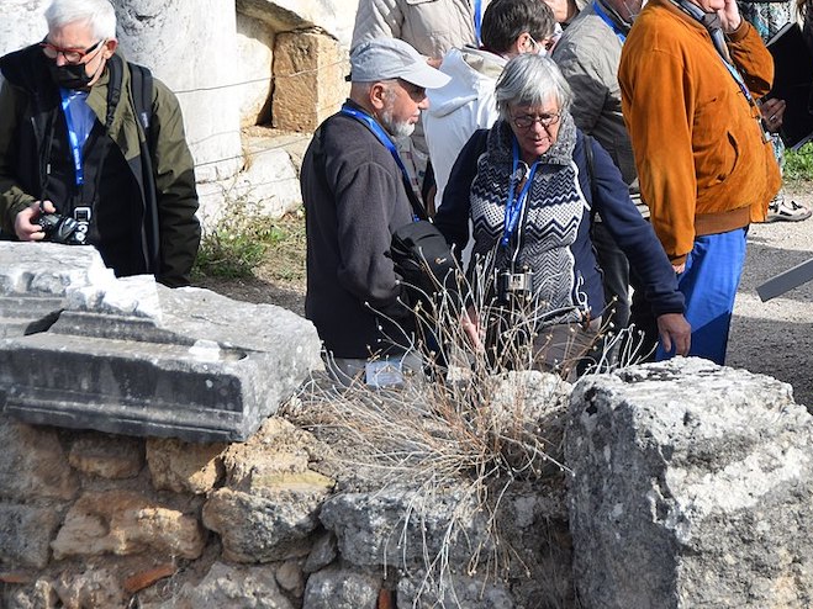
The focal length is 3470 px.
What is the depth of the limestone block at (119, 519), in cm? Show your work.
Endpoints: (52, 541), (205, 543)
Actual span ≈ 37.9 cm
Span in pixels = √((205 - 52)² + (543 - 541)²) = 153 px
Depth = focal length · actual span / span in pixels = 3470 · 37.9 / 153 = 859.6 cm
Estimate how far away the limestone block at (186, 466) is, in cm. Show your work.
Endpoints: (147, 466), (223, 466)
Actual span ≈ 18.3 cm
Span in pixels = 223 - 147 = 76 px
Depth = focal length · actual span / span in pixels = 3470 · 18.3 / 76 = 835.5 cm
